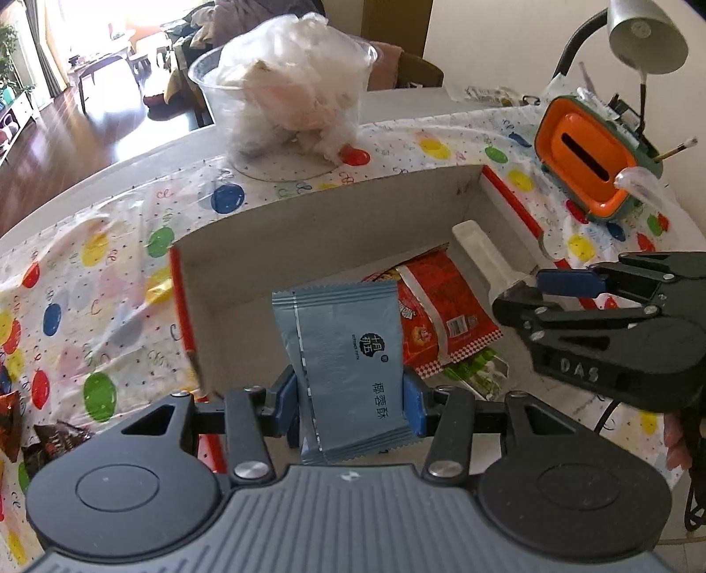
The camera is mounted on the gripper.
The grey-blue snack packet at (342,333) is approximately 4.6 centimeters in width.
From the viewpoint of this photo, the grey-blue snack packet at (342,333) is 14.5 centimeters away.
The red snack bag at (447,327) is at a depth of 25.5 centimeters.
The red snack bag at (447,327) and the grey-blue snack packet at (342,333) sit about 13.7 centimeters from each other.
